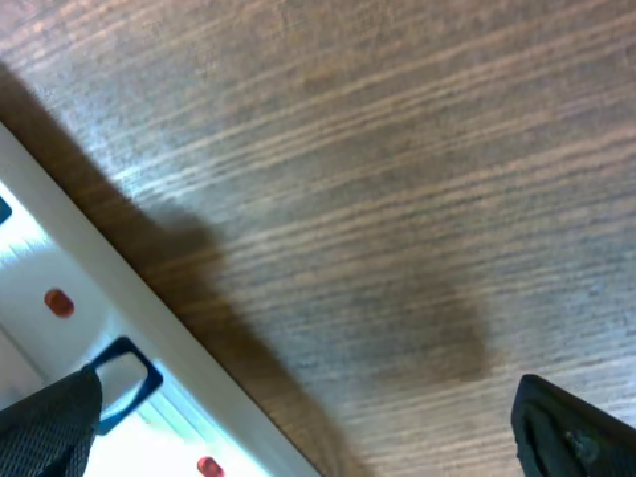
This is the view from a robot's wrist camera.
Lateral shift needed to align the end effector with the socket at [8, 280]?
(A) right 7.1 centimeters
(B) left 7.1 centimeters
B
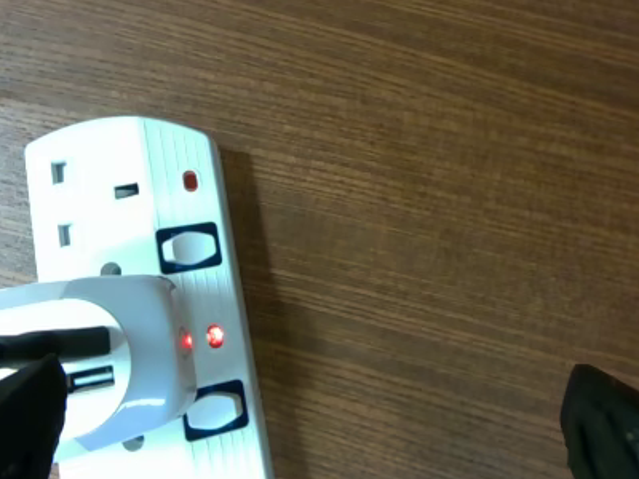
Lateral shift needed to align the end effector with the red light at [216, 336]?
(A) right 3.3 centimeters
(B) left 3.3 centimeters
B
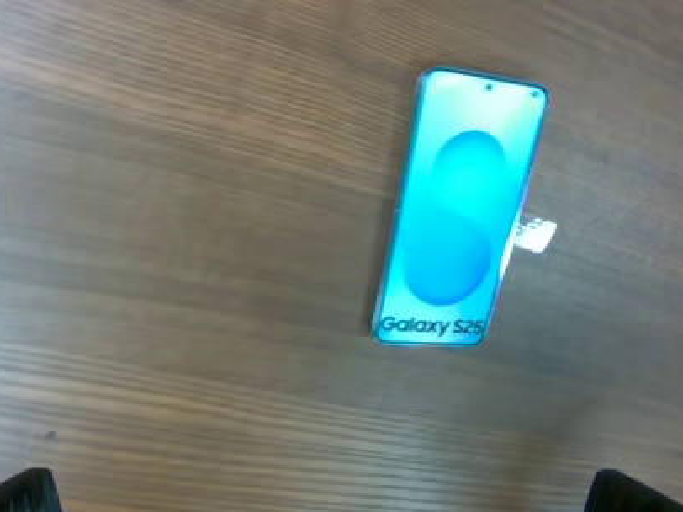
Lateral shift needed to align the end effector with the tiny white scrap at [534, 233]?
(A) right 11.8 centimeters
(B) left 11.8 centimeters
A
